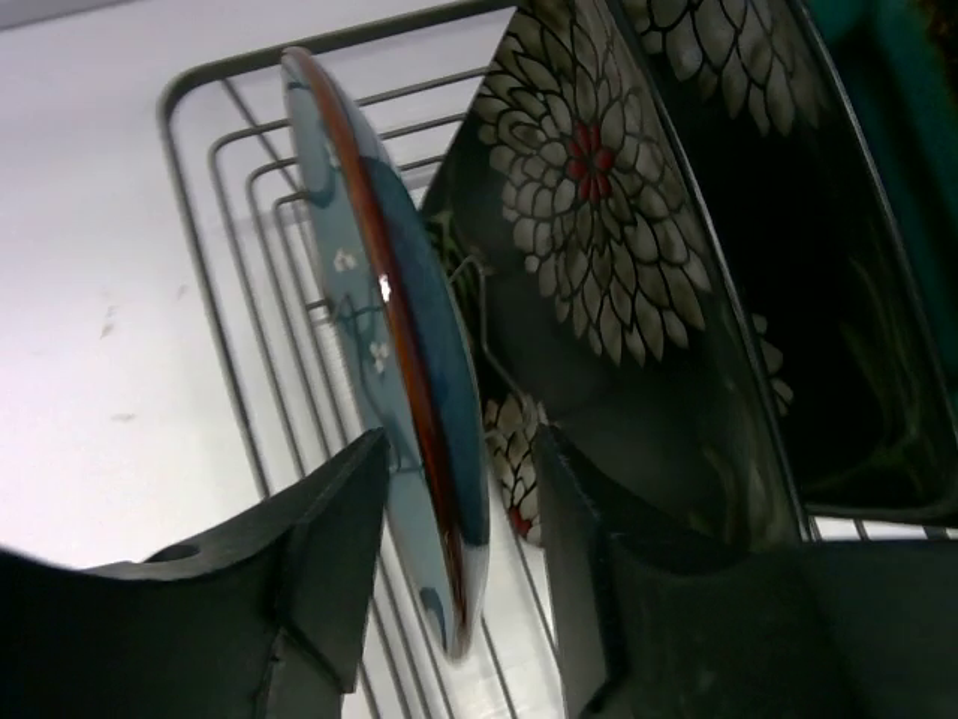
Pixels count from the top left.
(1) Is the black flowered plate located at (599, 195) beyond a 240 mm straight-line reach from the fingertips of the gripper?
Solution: nope
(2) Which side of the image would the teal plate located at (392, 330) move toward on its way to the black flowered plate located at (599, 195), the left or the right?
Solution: right
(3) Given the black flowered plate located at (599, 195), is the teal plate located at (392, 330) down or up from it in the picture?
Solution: down
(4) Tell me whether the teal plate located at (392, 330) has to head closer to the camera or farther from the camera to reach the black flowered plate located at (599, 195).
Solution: farther
